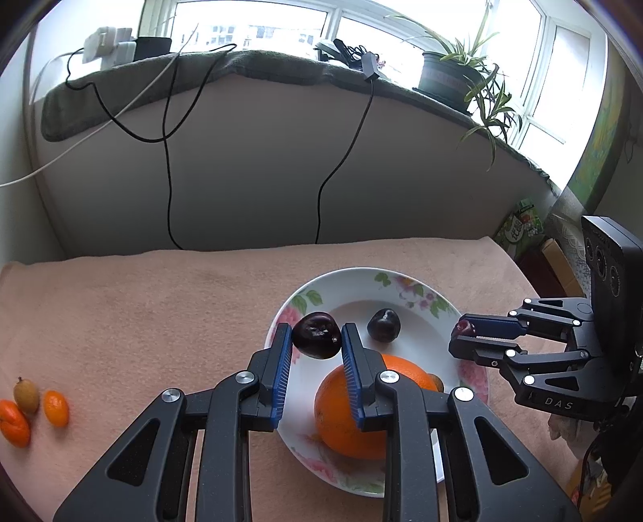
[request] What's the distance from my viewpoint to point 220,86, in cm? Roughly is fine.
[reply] It's 22 cm away.
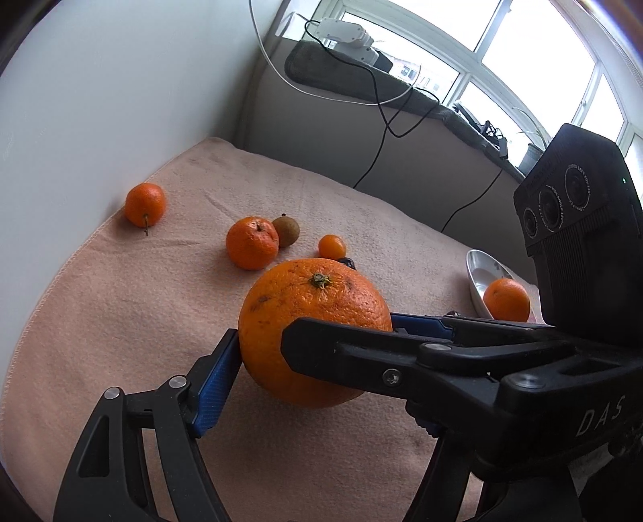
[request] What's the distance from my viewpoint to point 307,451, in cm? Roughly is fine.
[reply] It's 11 cm away.
